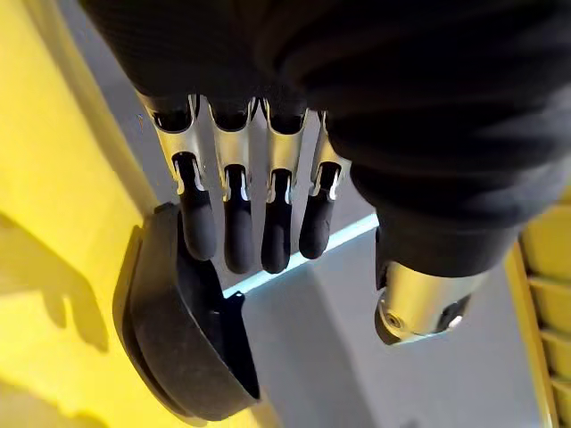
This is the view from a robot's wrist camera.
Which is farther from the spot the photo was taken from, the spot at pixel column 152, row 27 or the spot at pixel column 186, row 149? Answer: the spot at pixel column 186, row 149
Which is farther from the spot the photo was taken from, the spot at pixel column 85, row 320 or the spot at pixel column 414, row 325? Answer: the spot at pixel column 85, row 320
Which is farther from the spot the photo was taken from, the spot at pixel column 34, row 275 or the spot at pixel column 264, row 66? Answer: the spot at pixel column 34, row 275
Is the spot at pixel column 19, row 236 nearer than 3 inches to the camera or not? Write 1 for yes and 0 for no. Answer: 0
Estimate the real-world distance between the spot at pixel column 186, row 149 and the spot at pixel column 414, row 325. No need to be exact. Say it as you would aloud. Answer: five inches
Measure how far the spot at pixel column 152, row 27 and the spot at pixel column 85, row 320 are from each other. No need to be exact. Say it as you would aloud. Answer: six inches
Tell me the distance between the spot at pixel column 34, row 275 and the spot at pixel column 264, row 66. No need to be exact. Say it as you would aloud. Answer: six inches
